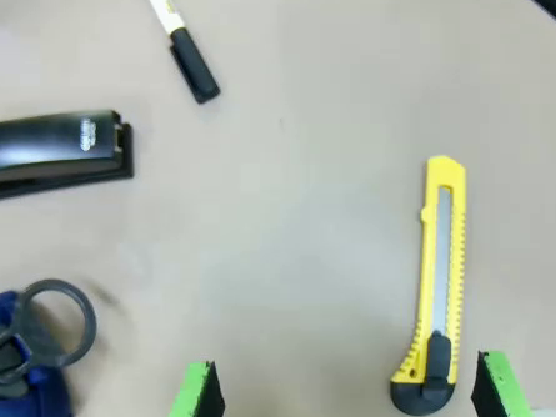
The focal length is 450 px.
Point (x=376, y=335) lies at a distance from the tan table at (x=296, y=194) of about 3.6 in.
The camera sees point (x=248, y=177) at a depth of 10.0 in.
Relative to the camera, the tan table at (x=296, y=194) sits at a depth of 10.0 in.
